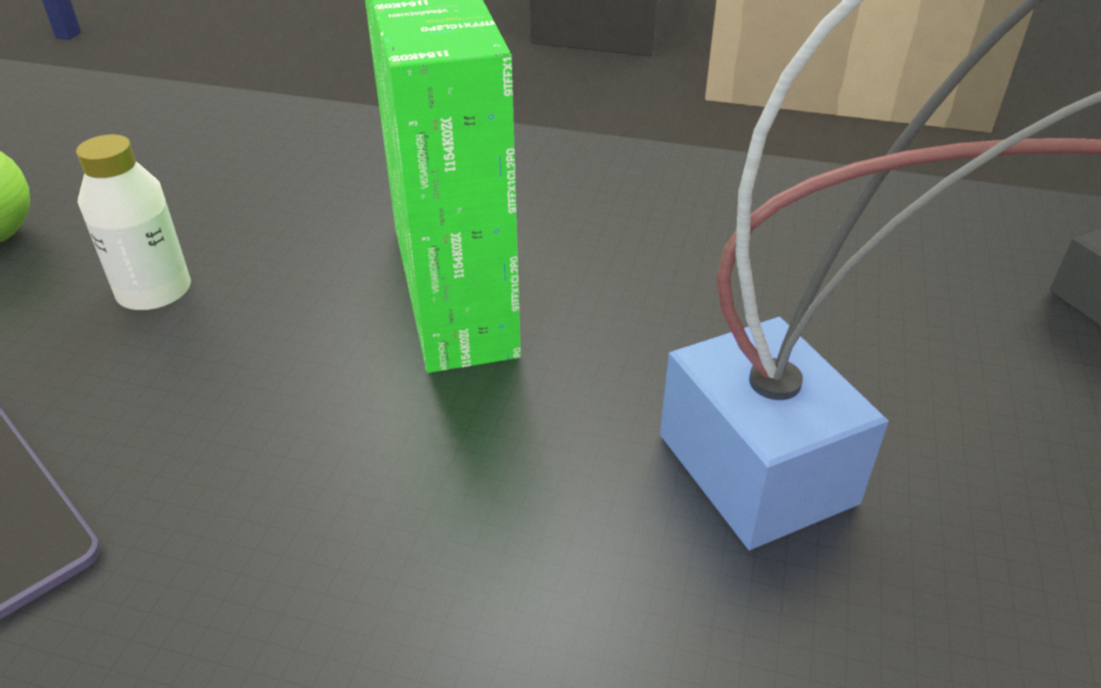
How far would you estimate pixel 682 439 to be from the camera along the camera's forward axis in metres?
0.49

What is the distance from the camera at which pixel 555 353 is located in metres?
0.57

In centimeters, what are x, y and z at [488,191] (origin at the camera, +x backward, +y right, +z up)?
(-48.3, -3.3, 8.0)

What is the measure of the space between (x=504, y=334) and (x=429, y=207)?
101 millimetres

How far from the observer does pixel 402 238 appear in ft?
1.94

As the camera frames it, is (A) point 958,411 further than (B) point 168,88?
No

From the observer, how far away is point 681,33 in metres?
2.72

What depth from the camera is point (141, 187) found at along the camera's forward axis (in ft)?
1.84

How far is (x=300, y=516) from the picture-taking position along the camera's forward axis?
0.47 m

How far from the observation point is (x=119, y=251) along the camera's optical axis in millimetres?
570

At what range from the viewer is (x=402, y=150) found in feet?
1.50

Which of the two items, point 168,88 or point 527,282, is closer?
point 527,282

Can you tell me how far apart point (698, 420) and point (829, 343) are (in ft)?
0.51

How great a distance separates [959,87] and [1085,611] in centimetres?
204.8

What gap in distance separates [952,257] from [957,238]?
1.03 inches

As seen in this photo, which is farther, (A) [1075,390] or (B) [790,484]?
(A) [1075,390]

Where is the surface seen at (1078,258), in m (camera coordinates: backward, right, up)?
(-0.585, 0.336, 0.055)
